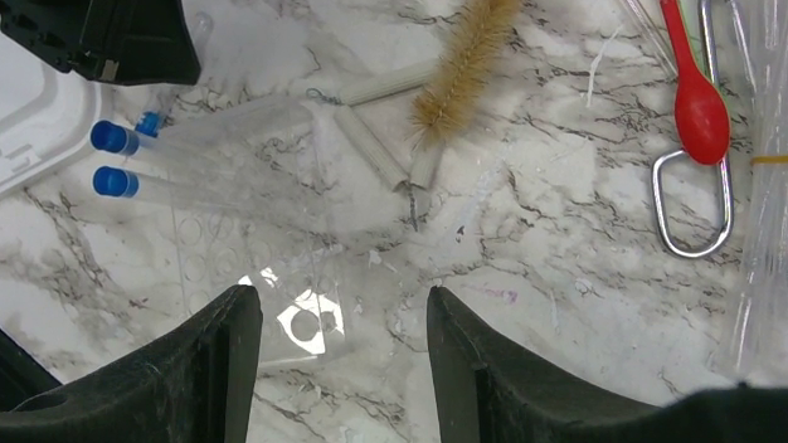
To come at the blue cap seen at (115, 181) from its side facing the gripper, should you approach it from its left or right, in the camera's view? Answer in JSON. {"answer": "right"}
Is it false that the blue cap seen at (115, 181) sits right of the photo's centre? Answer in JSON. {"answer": "yes"}
